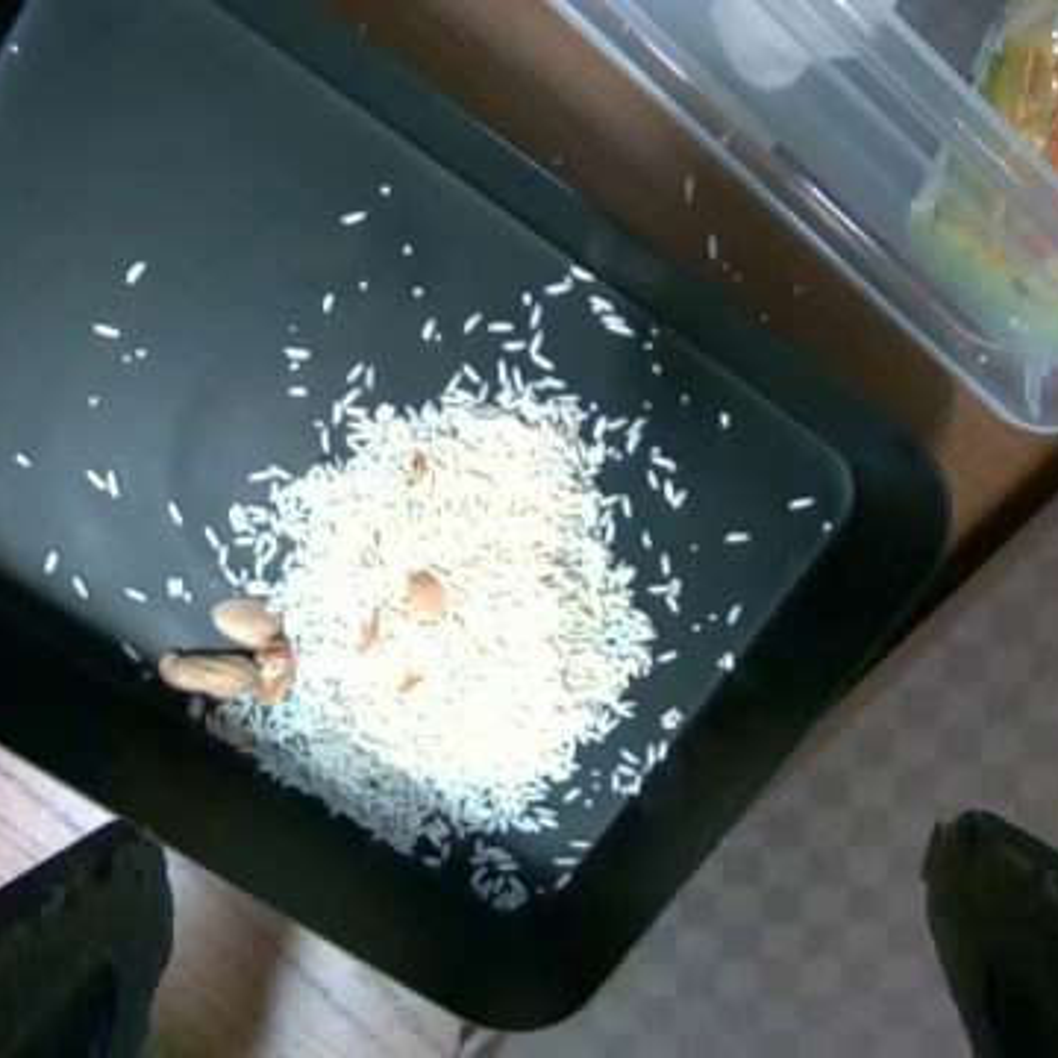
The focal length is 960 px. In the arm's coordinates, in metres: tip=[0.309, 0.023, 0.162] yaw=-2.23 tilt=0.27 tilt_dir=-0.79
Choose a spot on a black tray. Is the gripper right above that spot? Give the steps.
Black tray: pixel (186, 127)
Going straight down, the gripper lands at: (515, 541)
Offset right in the image ≈ -0.083 m
Offset up in the image ≈ 0.106 m
Image right, in the arm's axes = (cos(yaw), sin(yaw)) = (cos(-2.23), sin(-2.23)) = (-0.612, -0.790)
Image up, in the arm's axes = (-sin(yaw), cos(yaw)) = (0.790, -0.612)
Move = offset right × image right + offset up × image up = -0.083 × (-0.612, -0.790) + 0.106 × (0.790, -0.612) = (0.135, 0.001) m
Goal = tip + move = (0.309, 0.023) + (0.135, 0.001) = (0.444, 0.024) m
Distance to move = √(0.135² + 0.001²) = 0.135 m
Lined up (within 0.02 m)? 0.135 ≥ 0.02, so no
